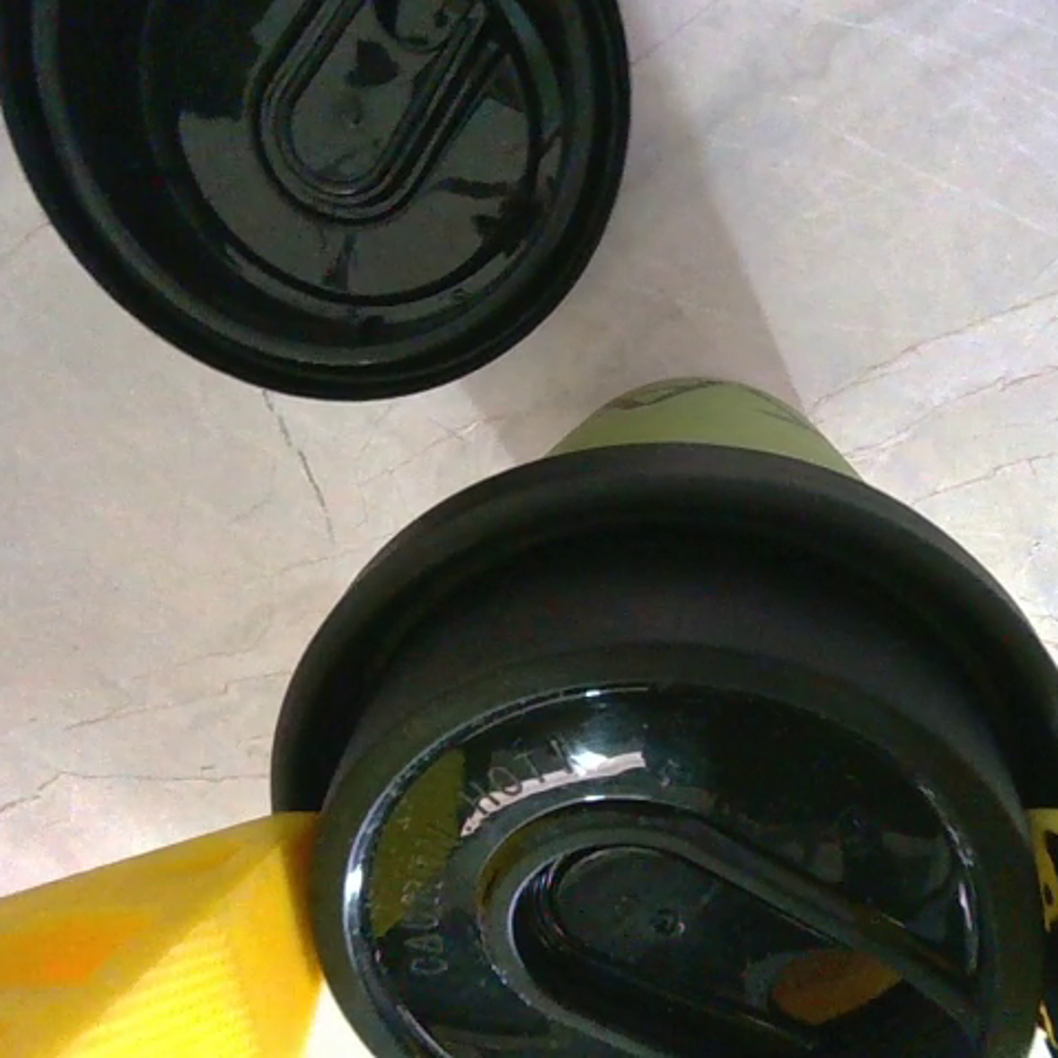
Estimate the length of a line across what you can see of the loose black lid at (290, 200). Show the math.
Physical span ≈ 8.6 cm
Edges: (38, 200), (616, 200)
Span in the image = 616 - 38 = 578 px
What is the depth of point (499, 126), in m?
0.14
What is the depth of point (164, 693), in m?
0.22
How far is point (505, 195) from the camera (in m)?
0.15
